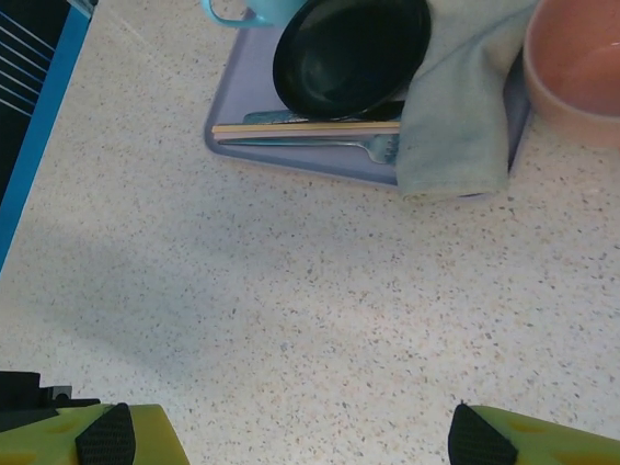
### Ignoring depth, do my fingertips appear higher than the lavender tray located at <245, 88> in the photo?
no

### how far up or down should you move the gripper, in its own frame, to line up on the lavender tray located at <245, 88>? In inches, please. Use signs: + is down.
-1.6

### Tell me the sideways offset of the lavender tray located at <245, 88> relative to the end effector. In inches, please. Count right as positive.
-1.7

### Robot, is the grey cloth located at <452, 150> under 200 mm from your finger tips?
no

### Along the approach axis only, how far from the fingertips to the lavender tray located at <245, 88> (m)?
0.426

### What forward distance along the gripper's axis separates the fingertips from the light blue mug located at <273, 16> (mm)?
431

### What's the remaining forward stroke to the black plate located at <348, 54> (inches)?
14.9

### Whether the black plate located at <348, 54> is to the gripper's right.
yes

